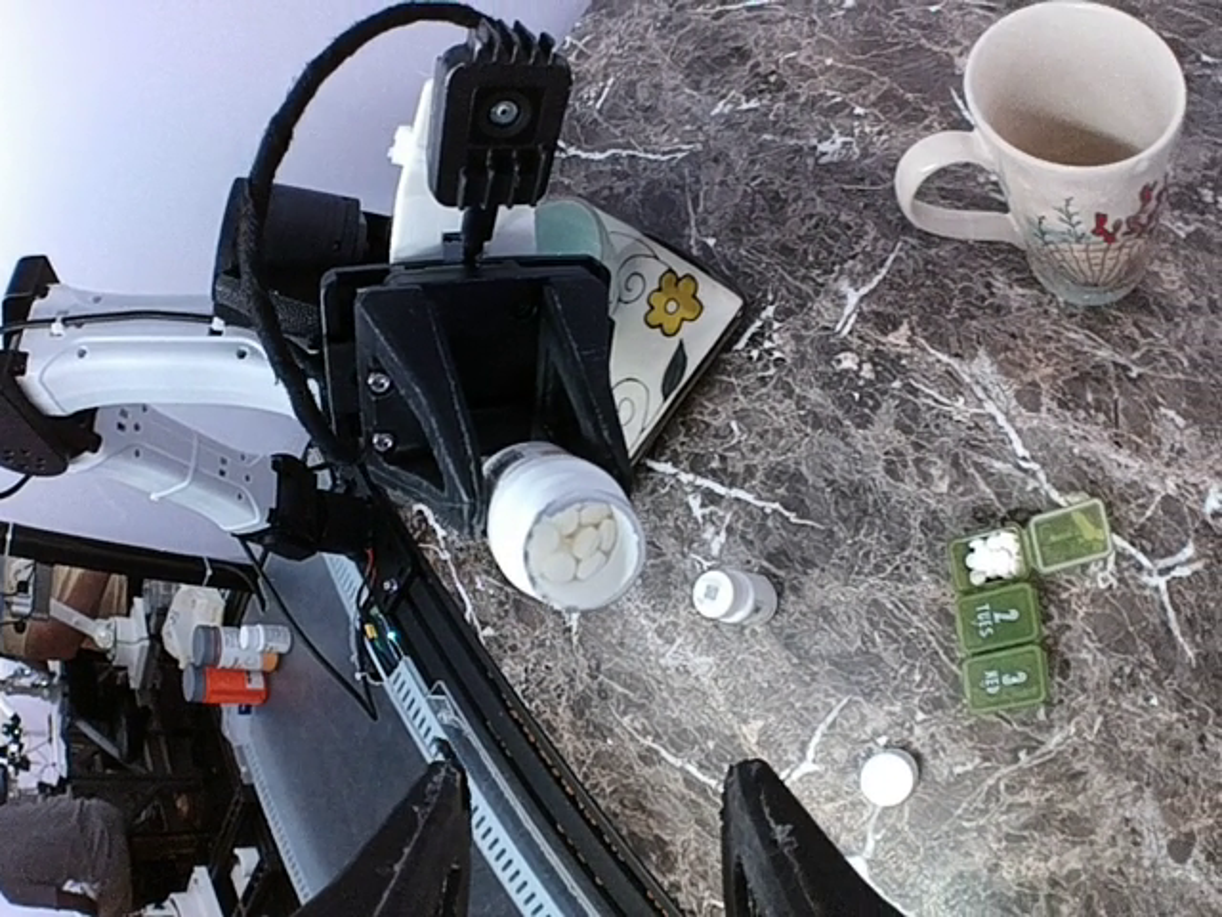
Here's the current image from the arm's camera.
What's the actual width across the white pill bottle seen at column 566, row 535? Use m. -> 0.034 metres
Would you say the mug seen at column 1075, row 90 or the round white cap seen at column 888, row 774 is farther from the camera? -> the round white cap
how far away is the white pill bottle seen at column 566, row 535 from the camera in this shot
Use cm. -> 13.1 centimetres
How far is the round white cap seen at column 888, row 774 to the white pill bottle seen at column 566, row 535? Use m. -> 0.274 metres
